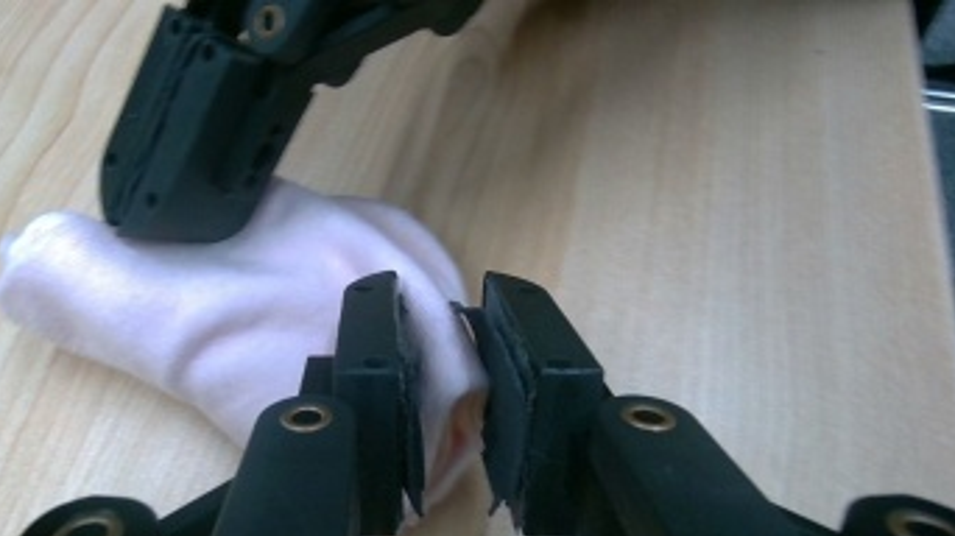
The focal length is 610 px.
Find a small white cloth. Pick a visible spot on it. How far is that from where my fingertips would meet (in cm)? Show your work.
Where the fingertips would meet: pixel (451, 345), depth: about 11.2 cm
Small white cloth: pixel (205, 316), depth: about 10.6 cm
Forward = object depth - fingertip depth = 10.6 - 11.2 = -0.6 cm
Right of the fingertips: about -4.3 cm
Down from the fingertips: about -0.5 cm
Straight-line distance = sqrt(forward^2 + right^2 + down^2) = sqrt((-0.6)^2 + (-4.3)^2 + (-0.5)^2) = 4.4 cm
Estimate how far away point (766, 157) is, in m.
0.149
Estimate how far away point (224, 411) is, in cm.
10.5
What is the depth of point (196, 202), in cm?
10.8
